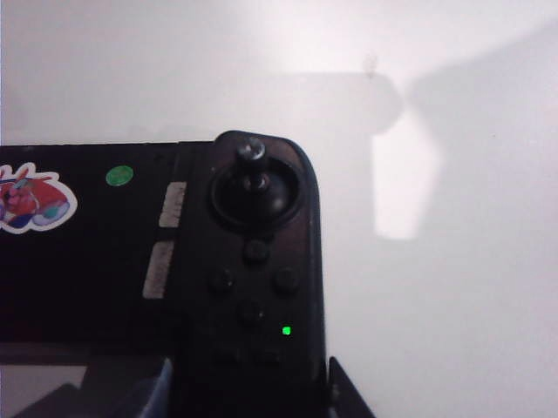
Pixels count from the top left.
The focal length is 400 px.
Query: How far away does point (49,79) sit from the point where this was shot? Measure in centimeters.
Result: Point (49,79) sits about 20.9 cm away.
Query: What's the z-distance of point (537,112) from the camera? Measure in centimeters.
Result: That's 18.0 cm.
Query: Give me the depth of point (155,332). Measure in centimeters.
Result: Maybe 11.1 cm.
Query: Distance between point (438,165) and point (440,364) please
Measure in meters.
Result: 0.080 m
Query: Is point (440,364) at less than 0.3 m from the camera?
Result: yes
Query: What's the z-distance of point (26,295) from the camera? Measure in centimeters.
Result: I'd estimate 12.2 cm.
